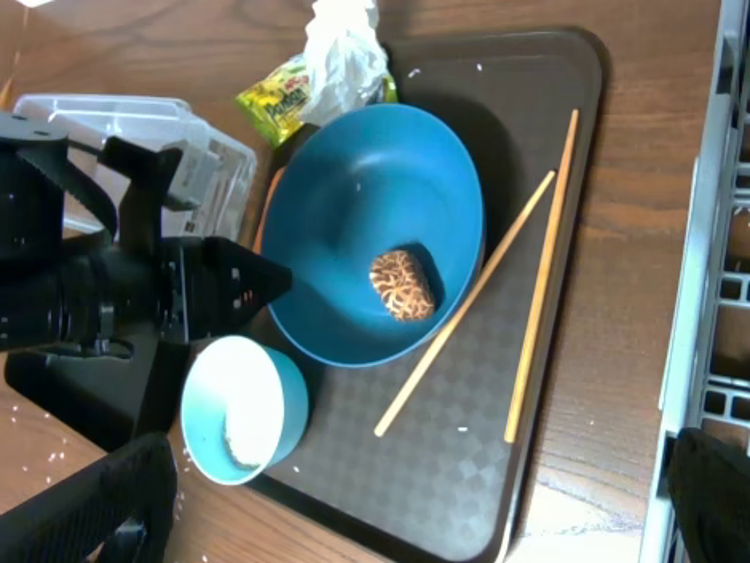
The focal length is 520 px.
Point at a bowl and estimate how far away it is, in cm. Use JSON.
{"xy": [378, 188], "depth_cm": 44.1}
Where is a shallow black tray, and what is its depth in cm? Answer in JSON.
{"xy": [410, 492], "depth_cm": 38.8}
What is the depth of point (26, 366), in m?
0.633
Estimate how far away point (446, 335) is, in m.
0.394
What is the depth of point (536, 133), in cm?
38.5
